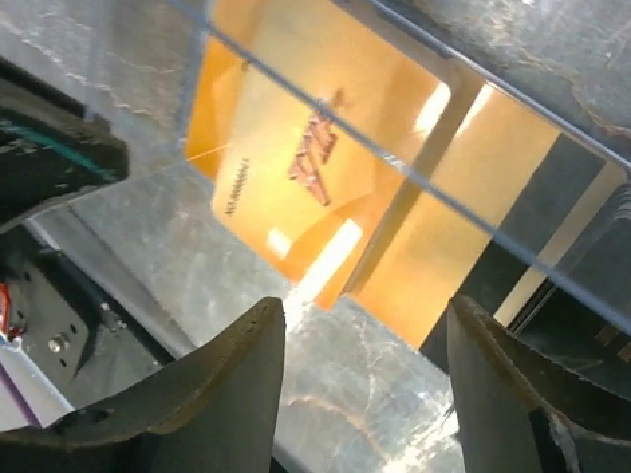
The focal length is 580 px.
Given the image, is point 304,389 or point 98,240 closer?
point 304,389

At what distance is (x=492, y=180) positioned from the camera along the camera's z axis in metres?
0.148

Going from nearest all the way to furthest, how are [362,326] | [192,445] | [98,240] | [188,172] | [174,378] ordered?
1. [192,445]
2. [174,378]
3. [362,326]
4. [188,172]
5. [98,240]

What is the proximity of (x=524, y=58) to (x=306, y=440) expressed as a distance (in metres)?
0.189

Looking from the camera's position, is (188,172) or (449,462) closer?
(449,462)

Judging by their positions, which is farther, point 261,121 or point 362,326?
point 362,326

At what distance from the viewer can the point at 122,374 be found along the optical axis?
0.333m

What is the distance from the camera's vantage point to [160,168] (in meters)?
0.243

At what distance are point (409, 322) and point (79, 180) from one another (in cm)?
11.1

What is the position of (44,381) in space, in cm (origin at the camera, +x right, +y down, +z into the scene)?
(-17.9, 9.6, 40.1)

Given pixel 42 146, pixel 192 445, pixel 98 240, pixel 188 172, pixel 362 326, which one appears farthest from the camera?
pixel 98 240

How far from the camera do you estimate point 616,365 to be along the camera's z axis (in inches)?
5.17

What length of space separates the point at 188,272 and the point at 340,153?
0.125 metres

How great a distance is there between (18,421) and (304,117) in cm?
42.4

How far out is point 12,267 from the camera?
0.342m

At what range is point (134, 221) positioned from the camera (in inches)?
10.67

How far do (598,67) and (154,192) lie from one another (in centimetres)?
18.3

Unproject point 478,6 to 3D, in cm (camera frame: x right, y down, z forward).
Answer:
(4.1, -5.7, 14.0)

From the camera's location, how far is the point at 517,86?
142mm

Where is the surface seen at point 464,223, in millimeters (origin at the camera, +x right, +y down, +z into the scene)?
(41, -4, 155)

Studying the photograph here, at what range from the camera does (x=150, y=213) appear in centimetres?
26.1

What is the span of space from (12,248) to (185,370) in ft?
0.906

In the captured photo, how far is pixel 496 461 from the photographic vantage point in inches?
3.49
